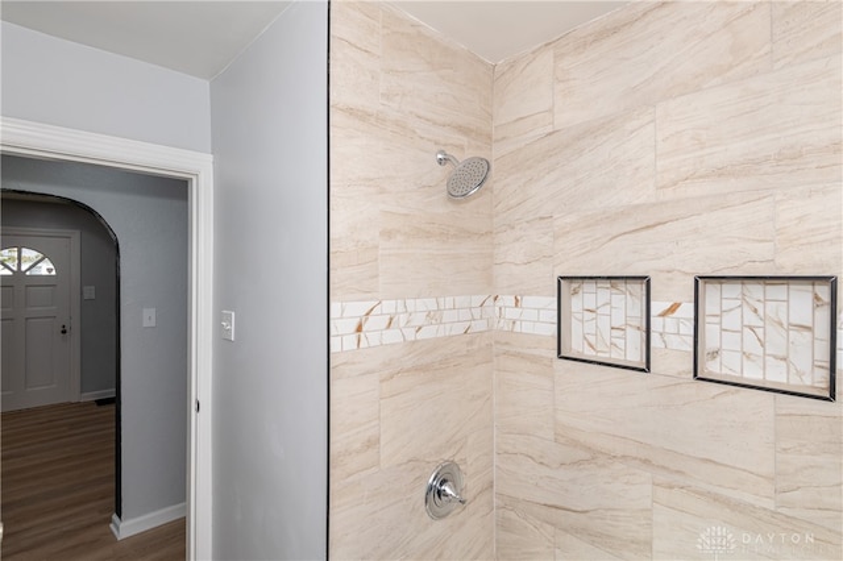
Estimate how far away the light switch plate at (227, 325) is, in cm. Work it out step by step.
Endpoints: (227, 310), (227, 340)
Physical span ≈ 11.7 cm
Apparent span = 340 - 310 = 30 px
Focal length ≈ 450 px
Distance = focal length × physical span / apparent span = 450 × 11.7 / 30 = 175.5 cm
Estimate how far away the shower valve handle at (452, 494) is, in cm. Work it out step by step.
Endpoints: (442, 480), (462, 505)
Physical span ≈ 11.1 cm
Apparent span = √((462 - 442)² + (505 - 480)²) = 32 px
Distance = focal length × physical span / apparent span = 450 × 11.1 / 32 = 156.1 cm
